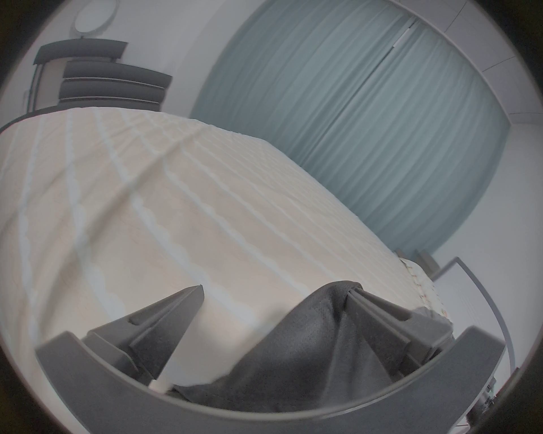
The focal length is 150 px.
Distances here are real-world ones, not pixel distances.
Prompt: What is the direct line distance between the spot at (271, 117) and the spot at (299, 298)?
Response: 151.3 cm

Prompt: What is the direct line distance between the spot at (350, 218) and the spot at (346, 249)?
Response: 45.5 cm

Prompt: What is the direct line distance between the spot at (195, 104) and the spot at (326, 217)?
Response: 214.3 cm

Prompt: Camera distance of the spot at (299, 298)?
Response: 17.2 cm

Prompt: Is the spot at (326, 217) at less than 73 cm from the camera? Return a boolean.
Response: True

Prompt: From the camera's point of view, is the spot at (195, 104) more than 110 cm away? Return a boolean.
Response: True

